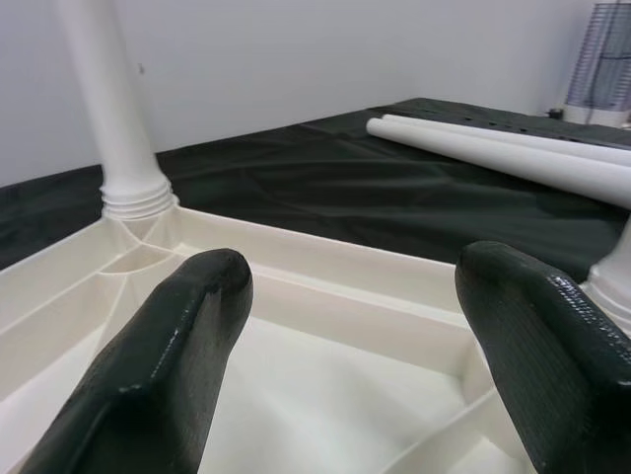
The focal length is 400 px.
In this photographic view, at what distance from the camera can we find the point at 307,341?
21.0 centimetres

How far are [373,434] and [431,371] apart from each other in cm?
4.4

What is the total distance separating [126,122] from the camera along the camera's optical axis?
10.50 inches

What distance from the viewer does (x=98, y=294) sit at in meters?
0.233

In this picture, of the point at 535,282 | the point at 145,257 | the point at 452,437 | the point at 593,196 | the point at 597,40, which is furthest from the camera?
the point at 597,40

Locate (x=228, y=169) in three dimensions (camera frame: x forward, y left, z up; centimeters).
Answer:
(45.0, 10.2, 7.3)

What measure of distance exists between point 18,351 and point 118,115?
152 millimetres

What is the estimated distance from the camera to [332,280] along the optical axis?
0.251 m

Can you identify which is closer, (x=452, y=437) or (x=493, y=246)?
(x=493, y=246)

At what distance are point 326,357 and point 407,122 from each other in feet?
1.381

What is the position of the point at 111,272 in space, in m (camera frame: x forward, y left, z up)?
(0.251, 0.130, -0.024)

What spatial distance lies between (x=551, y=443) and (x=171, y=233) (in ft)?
0.886

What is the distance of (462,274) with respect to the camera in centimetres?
9.8

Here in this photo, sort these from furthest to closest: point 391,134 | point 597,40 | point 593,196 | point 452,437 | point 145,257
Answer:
point 597,40 > point 391,134 > point 593,196 > point 145,257 > point 452,437

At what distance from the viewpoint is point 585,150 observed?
1.366 ft

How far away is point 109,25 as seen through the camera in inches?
9.59

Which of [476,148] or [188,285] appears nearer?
[188,285]

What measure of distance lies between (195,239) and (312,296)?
0.109 m

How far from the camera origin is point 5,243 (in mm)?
298

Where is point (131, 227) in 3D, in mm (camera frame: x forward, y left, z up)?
(280, 132, 5)

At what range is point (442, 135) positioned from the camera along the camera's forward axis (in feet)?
1.587

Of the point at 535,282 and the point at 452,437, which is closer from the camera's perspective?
the point at 535,282

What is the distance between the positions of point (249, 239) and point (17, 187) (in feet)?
0.986
